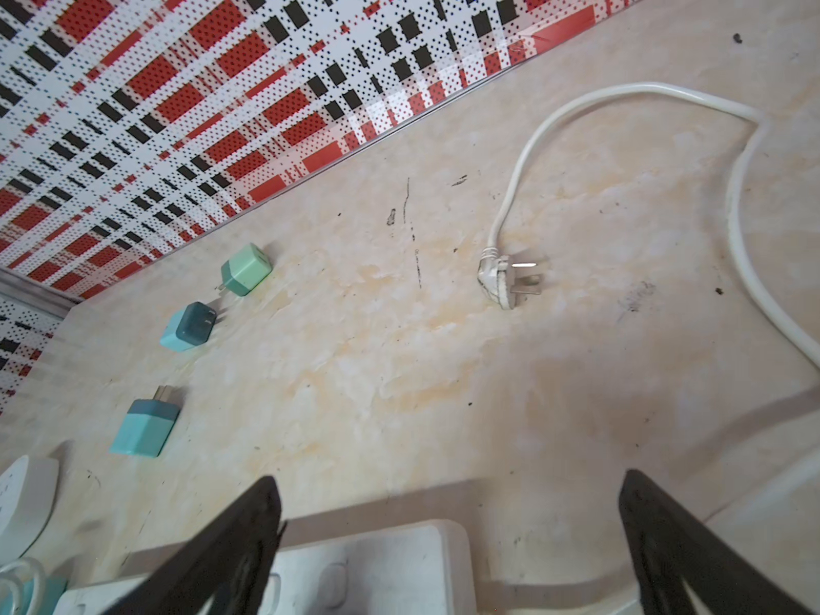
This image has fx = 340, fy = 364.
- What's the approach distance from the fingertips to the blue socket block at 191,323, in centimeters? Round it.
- 26 centimeters
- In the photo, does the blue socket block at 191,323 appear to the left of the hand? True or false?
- true
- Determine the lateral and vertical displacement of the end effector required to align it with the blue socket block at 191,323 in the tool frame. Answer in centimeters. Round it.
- 27 centimeters to the left and 10 centimeters down
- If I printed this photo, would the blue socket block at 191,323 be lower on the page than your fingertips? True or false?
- false
